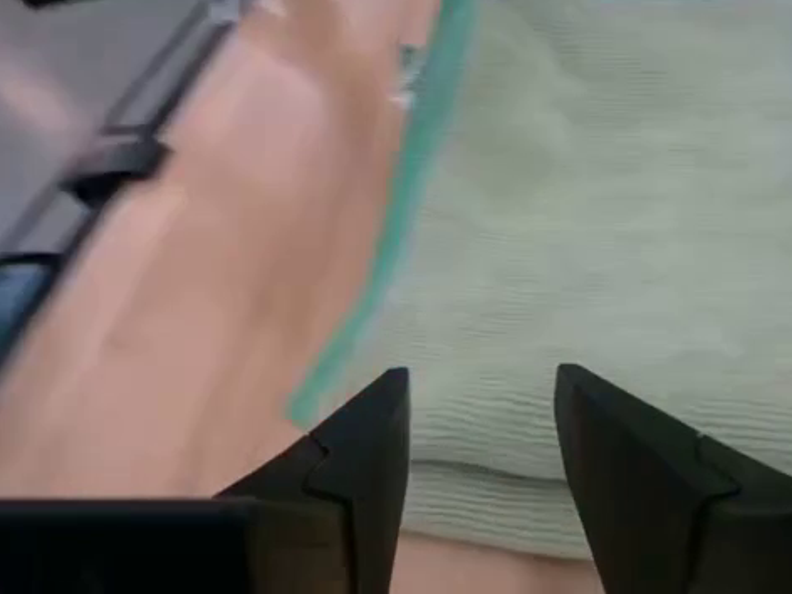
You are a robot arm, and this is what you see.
Prompt: How far apart are the jaw tips and the cloth at (646, 242)? Tell me briefly.
Response: Around 10.7 centimeters, I'd say.

